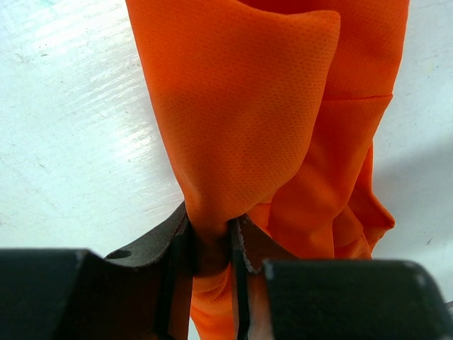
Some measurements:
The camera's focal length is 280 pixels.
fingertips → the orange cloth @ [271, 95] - 7.4 cm
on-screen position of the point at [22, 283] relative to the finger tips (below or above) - below
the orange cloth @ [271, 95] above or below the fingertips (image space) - above
